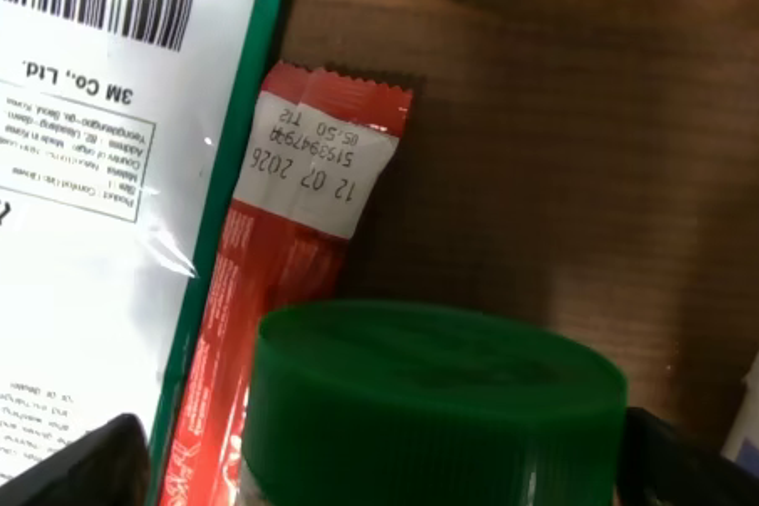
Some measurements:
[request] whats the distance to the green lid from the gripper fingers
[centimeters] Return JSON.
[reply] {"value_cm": 3}
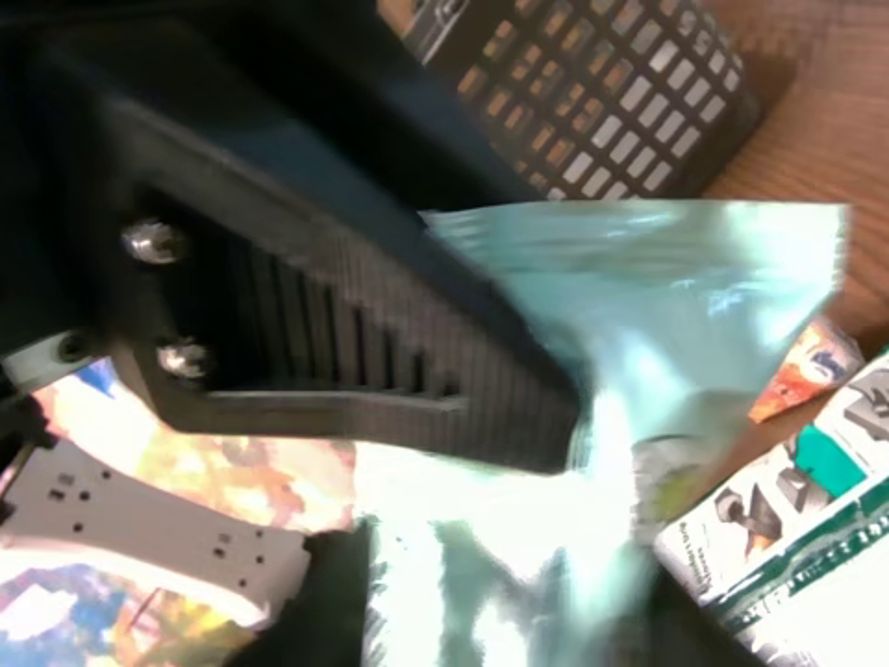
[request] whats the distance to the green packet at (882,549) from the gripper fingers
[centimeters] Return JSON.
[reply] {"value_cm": 27}
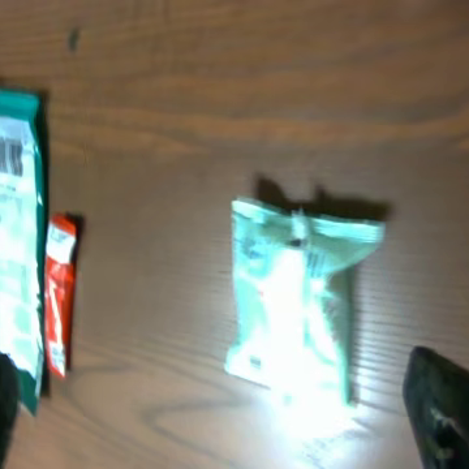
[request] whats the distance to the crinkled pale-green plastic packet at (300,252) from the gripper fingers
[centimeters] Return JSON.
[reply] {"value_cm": 15}
